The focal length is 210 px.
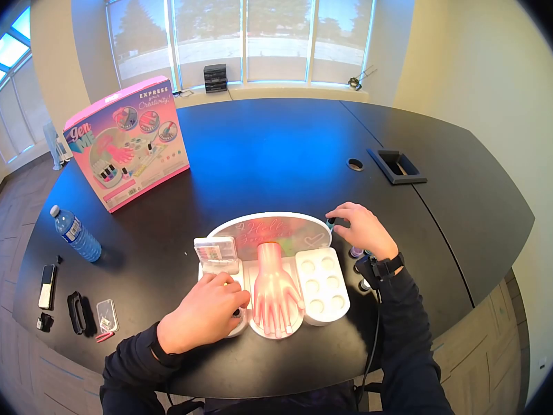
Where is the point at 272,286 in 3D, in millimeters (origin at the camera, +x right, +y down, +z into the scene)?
(-7, 140, 358)

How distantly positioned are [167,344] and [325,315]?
275 mm

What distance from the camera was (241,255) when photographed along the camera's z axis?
438mm

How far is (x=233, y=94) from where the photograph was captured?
7.229 ft

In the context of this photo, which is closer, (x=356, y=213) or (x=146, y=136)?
(x=356, y=213)

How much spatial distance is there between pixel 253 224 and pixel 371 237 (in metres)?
0.213

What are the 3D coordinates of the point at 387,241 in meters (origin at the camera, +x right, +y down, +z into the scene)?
(0.203, 0.062, 0.349)

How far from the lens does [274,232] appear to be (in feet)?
1.191

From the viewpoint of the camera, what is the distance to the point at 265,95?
227.4 centimetres

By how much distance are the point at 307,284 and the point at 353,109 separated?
1.053 m

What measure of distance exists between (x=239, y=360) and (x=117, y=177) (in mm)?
548

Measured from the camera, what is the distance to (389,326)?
12.32 inches

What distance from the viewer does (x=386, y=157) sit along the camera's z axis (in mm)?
813

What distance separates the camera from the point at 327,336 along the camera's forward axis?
361 mm

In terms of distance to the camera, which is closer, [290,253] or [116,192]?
[290,253]

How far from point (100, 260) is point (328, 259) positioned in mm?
579

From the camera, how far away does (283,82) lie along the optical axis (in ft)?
7.875

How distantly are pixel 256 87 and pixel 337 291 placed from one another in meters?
2.536

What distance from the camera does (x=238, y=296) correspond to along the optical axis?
280 mm

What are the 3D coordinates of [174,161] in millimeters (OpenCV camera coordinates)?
(-307, -140, 580)
